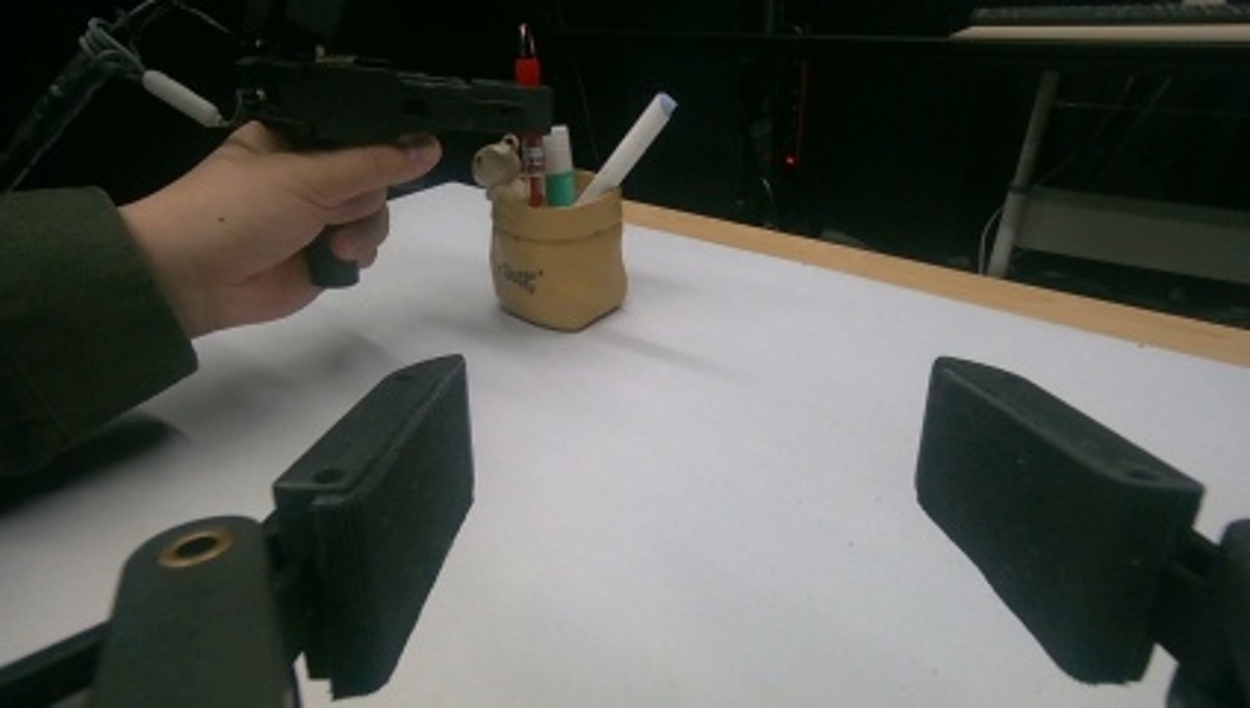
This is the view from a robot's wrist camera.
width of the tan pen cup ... 7.8 cm.
